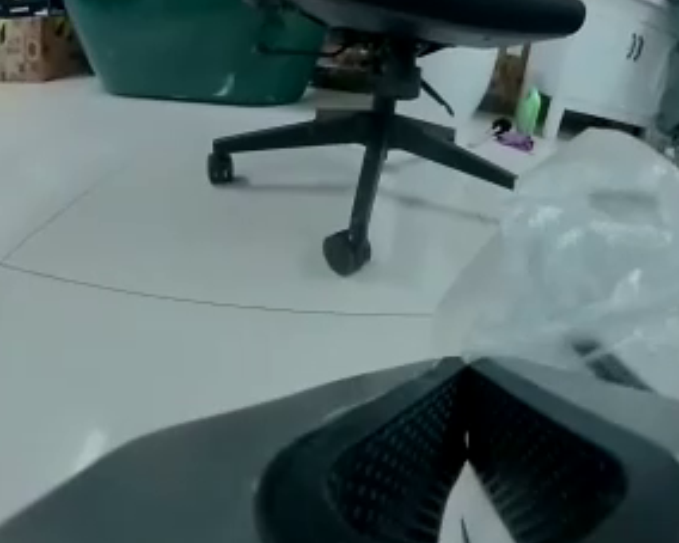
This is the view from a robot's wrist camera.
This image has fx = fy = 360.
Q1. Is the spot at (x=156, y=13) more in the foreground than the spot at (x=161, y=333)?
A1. no

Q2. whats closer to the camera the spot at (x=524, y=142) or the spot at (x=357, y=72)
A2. the spot at (x=524, y=142)

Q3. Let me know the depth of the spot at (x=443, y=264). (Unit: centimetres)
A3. approximately 58.4 cm

